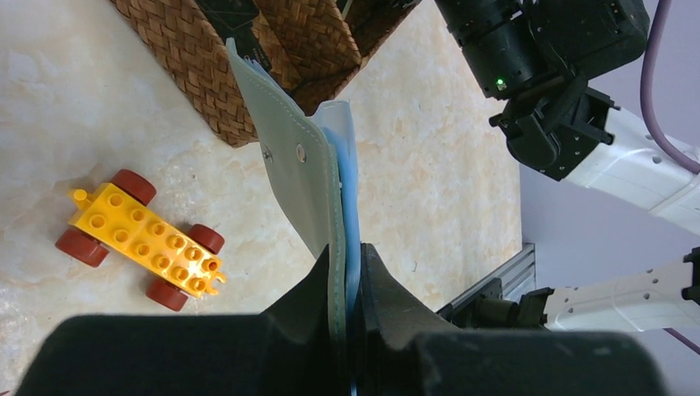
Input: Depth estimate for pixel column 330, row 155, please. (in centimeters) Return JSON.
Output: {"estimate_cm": 11.0}
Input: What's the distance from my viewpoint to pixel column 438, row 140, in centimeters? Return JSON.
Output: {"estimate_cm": 57.2}
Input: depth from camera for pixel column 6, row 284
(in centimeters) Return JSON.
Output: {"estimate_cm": 22.0}
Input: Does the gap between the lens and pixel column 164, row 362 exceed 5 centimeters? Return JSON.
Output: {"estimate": false}
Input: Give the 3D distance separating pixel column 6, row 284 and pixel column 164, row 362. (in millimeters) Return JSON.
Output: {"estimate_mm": 265}
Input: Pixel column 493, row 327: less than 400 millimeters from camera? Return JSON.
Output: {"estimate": false}
